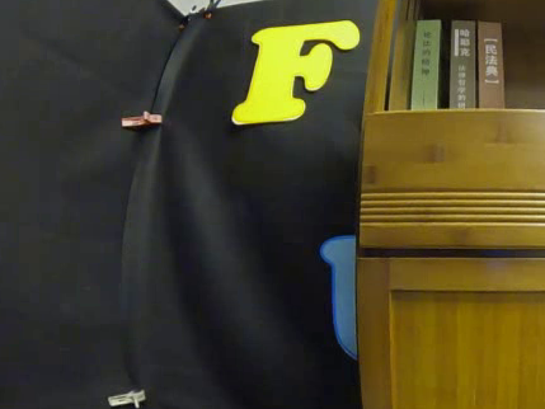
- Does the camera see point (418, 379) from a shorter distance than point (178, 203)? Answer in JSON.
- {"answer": true}
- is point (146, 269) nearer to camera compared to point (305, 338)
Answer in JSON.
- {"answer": false}
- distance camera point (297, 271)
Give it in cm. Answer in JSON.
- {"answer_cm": 84.9}
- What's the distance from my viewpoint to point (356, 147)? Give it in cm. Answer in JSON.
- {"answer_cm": 84.5}
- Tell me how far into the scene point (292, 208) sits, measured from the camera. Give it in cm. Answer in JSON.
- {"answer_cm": 87.6}
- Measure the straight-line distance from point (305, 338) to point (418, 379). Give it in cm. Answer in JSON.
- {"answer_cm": 51.2}
